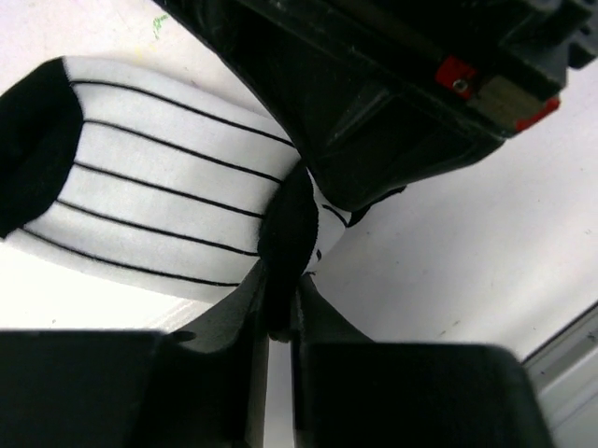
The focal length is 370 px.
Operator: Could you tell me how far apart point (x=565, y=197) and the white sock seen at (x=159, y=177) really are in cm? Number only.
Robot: 18.5
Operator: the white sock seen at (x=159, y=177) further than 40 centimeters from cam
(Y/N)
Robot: N
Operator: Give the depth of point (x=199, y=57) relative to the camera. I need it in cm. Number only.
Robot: 15.4
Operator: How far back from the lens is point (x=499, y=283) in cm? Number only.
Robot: 16.6
